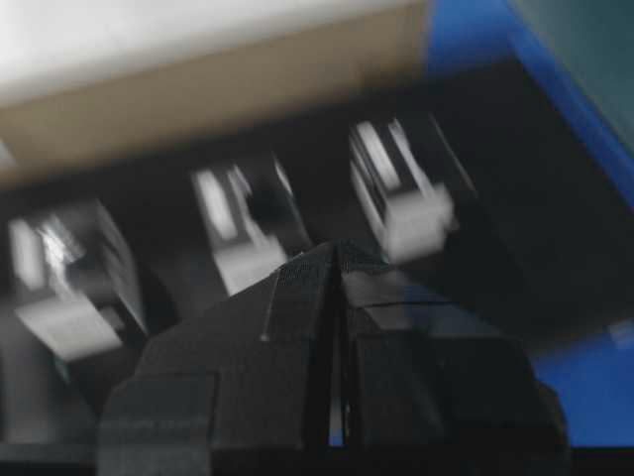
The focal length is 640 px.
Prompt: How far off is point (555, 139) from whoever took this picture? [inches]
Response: Roughly 16.7 in

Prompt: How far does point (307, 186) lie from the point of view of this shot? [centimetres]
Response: Roughly 41.0 cm

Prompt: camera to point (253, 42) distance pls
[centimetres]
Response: Roughly 40.5 cm

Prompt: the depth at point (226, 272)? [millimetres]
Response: Roughly 326 mm

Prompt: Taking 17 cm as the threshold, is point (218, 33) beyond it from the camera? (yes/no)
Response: Yes

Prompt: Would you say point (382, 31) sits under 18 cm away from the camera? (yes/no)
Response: No

